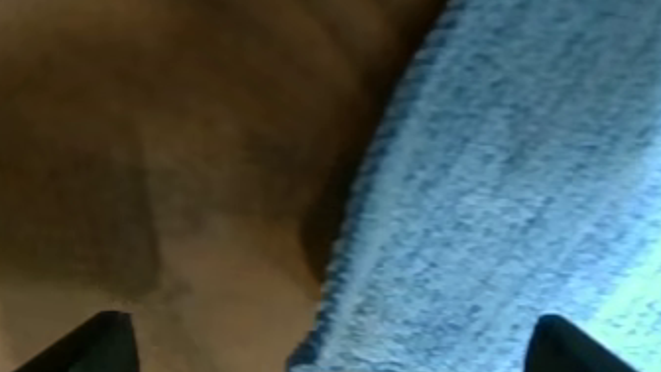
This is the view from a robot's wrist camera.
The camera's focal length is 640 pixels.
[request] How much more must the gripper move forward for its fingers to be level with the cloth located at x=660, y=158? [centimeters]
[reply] 4.7 centimeters.
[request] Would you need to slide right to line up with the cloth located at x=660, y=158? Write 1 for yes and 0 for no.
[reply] 1
